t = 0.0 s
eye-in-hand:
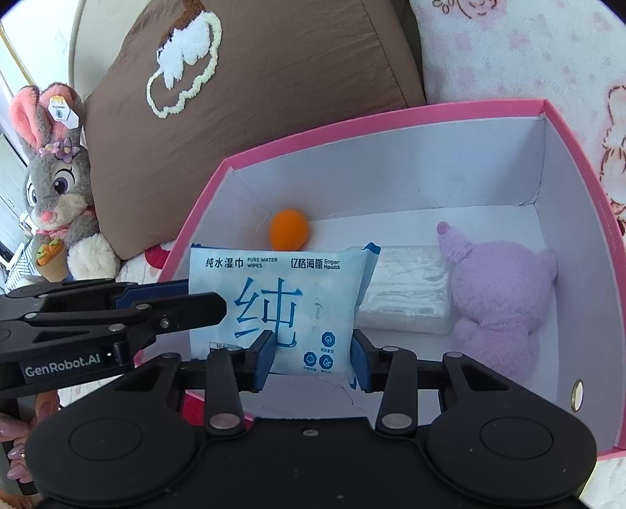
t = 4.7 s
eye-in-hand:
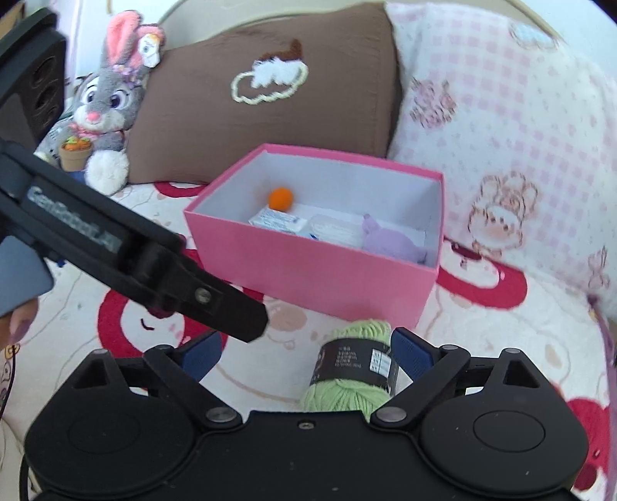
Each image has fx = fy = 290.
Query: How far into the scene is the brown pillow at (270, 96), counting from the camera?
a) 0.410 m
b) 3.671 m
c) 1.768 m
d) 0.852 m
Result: a) 0.410 m
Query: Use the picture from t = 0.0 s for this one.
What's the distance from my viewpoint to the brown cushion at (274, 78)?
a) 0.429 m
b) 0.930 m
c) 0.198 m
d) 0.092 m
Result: c) 0.198 m
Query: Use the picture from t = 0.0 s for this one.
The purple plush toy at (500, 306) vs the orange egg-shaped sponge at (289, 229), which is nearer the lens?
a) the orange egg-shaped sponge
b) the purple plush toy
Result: b) the purple plush toy
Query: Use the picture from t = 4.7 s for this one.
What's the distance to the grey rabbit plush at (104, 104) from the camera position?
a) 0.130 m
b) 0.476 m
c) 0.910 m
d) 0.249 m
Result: b) 0.476 m
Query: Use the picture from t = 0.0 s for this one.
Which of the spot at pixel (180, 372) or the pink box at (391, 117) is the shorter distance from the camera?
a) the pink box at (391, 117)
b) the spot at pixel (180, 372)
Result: b) the spot at pixel (180, 372)
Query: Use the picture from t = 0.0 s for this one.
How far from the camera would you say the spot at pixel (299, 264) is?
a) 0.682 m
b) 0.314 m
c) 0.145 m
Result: c) 0.145 m
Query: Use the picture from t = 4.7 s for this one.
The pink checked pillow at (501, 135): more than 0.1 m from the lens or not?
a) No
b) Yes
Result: b) Yes
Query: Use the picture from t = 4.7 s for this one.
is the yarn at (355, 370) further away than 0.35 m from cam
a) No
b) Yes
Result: a) No
